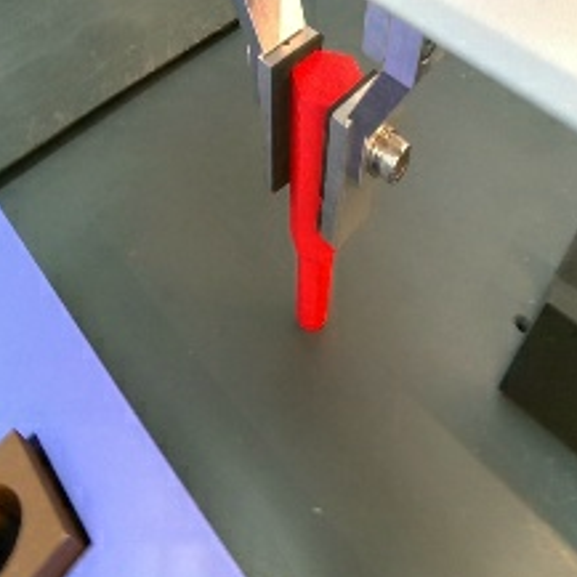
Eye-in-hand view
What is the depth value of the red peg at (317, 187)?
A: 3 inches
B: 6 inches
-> B
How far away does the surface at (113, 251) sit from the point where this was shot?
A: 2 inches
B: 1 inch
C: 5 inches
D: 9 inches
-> D
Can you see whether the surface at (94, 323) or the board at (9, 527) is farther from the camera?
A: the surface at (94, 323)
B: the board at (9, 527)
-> A
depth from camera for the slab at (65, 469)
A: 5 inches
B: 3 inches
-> A
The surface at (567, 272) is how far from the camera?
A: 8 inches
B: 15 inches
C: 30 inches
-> A
